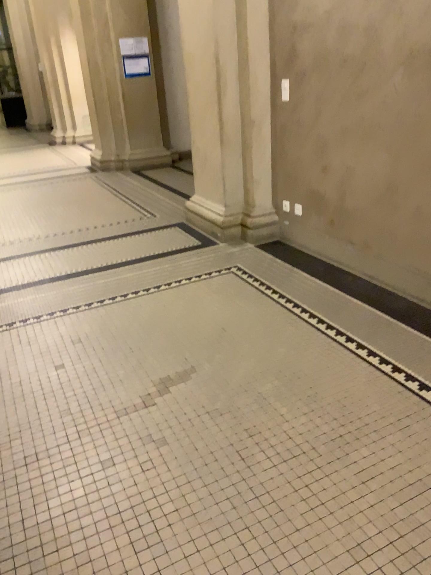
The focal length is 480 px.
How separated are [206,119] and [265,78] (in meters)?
0.65

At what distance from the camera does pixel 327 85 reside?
3.13 m

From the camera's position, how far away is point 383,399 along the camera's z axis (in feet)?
6.76

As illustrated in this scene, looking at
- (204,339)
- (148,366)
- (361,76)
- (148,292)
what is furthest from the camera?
(148,292)

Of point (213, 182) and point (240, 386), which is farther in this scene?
point (213, 182)

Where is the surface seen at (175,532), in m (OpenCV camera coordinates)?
(-0.13, 0.80, 1.52)

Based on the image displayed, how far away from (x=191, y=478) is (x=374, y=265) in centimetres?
197

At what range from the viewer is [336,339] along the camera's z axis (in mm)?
2535

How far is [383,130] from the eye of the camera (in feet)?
9.14

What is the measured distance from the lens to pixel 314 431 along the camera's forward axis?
192 centimetres

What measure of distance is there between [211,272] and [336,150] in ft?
3.94

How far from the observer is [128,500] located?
65.5 inches

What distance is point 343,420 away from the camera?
197cm

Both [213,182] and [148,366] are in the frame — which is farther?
[213,182]

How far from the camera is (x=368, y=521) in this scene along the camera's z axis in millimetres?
1521

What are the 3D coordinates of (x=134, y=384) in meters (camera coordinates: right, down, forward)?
(-0.38, 0.49, 2.29)

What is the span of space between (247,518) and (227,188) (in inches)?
114

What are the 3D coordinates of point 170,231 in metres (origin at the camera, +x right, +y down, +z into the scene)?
(-0.40, -0.45, 4.35)

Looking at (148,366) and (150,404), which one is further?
(148,366)

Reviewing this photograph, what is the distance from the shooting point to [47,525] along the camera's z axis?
5.21 ft

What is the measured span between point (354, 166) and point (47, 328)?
2.17 meters

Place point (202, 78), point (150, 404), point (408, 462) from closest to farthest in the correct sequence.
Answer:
point (408, 462), point (150, 404), point (202, 78)

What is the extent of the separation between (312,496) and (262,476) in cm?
19
